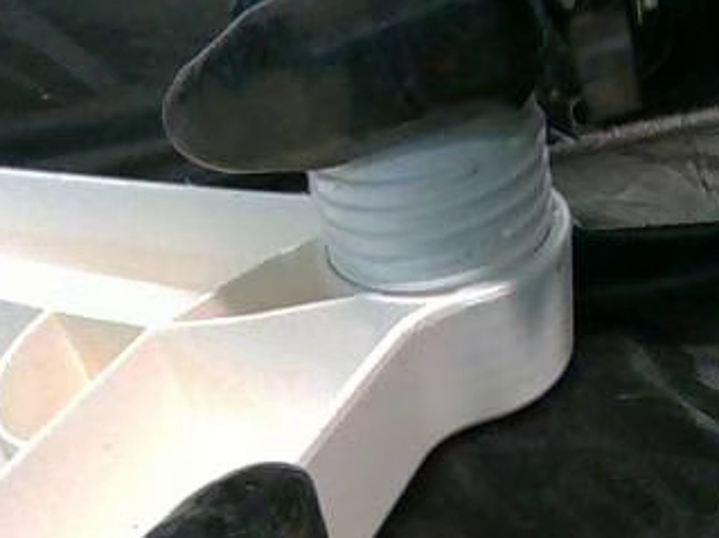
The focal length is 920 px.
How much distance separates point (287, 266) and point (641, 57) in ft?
0.29

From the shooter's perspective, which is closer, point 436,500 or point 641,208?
point 436,500

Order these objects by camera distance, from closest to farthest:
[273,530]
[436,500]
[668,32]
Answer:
1. [273,530]
2. [668,32]
3. [436,500]

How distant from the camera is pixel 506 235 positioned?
173 millimetres

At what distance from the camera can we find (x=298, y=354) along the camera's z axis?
0.598ft

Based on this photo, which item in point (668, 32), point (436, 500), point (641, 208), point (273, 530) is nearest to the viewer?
point (273, 530)

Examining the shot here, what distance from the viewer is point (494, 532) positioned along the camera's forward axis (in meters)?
0.16

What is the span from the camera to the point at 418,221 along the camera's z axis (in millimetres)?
169

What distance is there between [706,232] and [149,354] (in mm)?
125

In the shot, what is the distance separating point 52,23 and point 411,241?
0.864 ft

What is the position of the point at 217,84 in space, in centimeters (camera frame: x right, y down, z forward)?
(-2.3, -3.0, 15.7)

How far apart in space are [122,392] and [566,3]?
0.11 m

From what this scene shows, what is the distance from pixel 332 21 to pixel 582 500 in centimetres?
9.5

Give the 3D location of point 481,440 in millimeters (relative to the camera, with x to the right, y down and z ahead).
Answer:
(25, 35, 186)

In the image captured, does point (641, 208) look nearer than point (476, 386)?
No

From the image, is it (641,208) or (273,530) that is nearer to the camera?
(273,530)

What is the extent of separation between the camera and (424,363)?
174mm

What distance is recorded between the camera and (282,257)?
0.653 feet

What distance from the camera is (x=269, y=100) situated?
153 mm

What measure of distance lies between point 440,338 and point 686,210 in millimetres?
97

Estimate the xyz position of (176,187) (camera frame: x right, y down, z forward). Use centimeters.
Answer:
(-4.2, -1.8, 22.2)

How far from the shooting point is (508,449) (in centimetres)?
18.2

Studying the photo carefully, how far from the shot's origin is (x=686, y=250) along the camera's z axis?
0.674 ft
